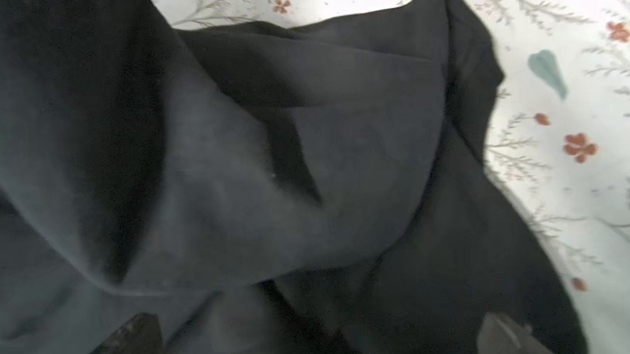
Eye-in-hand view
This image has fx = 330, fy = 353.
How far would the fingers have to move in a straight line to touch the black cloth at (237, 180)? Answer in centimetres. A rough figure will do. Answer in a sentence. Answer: From the end effector fingertips to the black cloth at (237, 180) it is 5 cm.
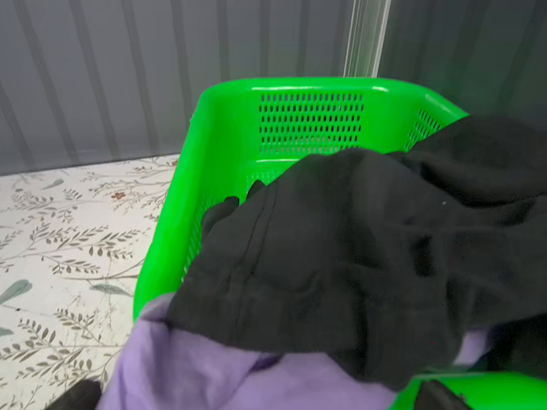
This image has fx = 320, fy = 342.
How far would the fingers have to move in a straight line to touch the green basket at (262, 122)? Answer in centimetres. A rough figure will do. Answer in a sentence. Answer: From the end effector fingertips to the green basket at (262, 122) it is 34 cm.
